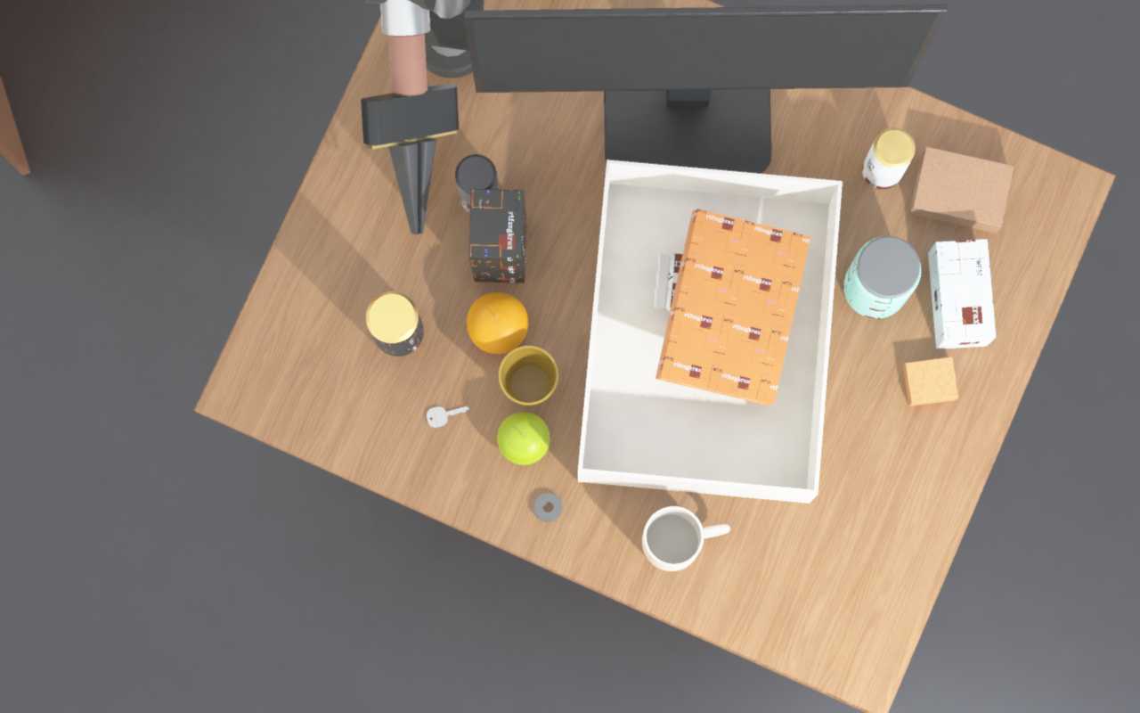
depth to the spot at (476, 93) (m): 3.31
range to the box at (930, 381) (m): 3.23
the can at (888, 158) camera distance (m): 3.16
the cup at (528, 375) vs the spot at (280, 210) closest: cup at (528, 375)
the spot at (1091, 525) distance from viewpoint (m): 4.10
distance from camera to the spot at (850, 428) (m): 3.25
